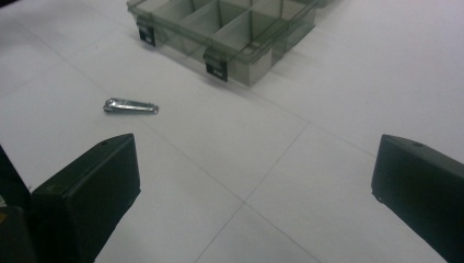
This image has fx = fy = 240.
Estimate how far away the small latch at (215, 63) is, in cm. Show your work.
Physical span ≈ 2.7 cm
Edges: (215, 49), (215, 76)
Span in the image = 76 - 49 = 27 px
Depth = focal length · physical span / span in the image = 240 · 2.7 / 27 = 24.0 cm
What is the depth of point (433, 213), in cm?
6.8
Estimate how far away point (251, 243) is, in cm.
16.3
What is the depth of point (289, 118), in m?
0.22
